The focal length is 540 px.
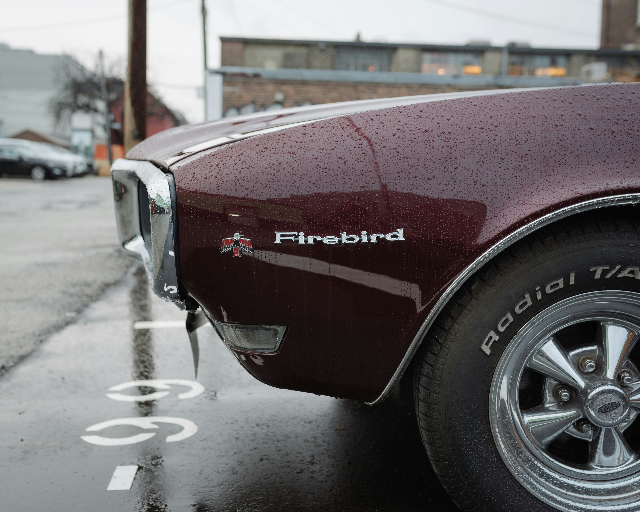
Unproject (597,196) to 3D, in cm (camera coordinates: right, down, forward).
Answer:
(72, -16, 141)

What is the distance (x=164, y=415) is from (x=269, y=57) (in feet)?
77.6

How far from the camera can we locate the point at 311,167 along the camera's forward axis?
57.7 inches

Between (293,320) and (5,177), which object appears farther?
(5,177)

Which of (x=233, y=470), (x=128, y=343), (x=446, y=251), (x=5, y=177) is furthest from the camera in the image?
(x=5, y=177)

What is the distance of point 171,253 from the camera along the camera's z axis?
1538 millimetres

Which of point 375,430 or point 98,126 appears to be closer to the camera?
point 375,430

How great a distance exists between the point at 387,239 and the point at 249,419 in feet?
4.54

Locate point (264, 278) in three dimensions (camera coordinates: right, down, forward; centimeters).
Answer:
(-15, 6, 147)

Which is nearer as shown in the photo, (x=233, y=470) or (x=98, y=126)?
(x=233, y=470)

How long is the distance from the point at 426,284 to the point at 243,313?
51 centimetres

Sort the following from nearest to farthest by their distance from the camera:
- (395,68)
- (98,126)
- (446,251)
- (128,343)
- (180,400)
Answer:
1. (446,251)
2. (180,400)
3. (128,343)
4. (395,68)
5. (98,126)

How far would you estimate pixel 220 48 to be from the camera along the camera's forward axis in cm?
2284

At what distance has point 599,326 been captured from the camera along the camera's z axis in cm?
158

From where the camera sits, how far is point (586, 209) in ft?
4.63

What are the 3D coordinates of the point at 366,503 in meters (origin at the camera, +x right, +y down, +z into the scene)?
(0.16, 0.84, 1.84)

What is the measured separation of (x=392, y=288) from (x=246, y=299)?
404mm

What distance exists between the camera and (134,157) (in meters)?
2.19

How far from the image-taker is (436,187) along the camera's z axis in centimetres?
143

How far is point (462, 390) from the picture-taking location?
1.49m

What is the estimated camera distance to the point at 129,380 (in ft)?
9.53

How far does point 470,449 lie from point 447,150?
83cm

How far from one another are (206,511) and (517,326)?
1170mm
